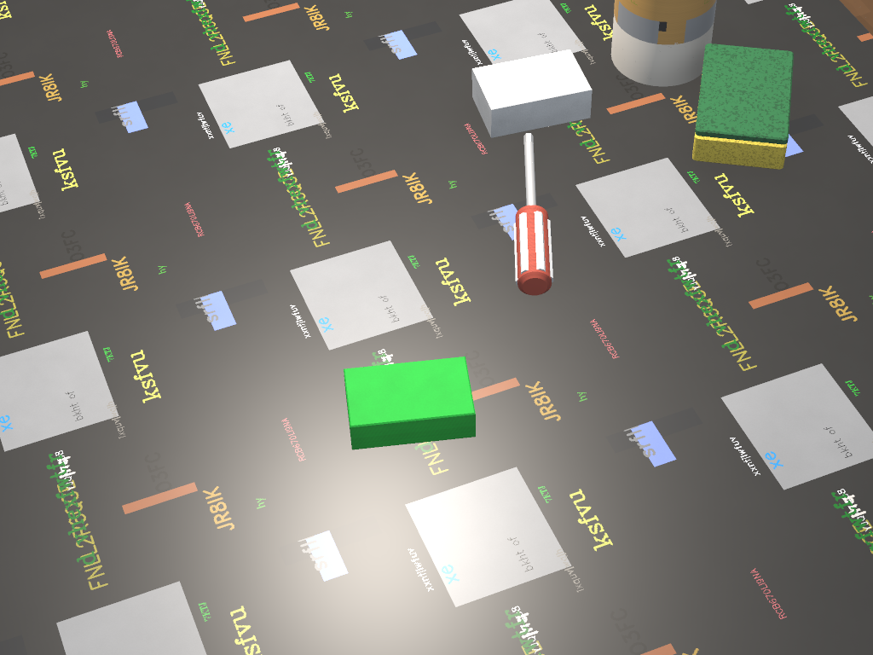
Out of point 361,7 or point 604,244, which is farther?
point 361,7

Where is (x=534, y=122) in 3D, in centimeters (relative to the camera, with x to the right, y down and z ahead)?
(7.2, -15.2, 127.9)

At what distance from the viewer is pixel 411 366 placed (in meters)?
1.097

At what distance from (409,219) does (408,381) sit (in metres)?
0.173

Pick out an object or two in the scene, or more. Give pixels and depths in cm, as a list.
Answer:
- block (531, 93): 126.9 cm
- box (409, 402): 107.7 cm

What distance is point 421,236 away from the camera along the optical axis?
3.971ft

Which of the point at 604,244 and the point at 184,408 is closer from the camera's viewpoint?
the point at 184,408

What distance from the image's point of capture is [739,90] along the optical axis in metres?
1.263

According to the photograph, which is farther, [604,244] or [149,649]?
[604,244]

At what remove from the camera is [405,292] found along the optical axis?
1.174m

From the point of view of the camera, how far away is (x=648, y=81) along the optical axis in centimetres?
131.4

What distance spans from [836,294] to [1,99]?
0.641 m

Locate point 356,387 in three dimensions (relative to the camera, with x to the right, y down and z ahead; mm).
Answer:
(-50, 38, 1086)

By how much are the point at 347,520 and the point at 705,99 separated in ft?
1.418

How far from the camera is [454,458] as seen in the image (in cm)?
107.7

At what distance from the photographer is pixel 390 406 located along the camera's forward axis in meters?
1.075

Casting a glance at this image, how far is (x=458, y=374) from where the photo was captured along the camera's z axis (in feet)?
3.582

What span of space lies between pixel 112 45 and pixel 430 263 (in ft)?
1.155
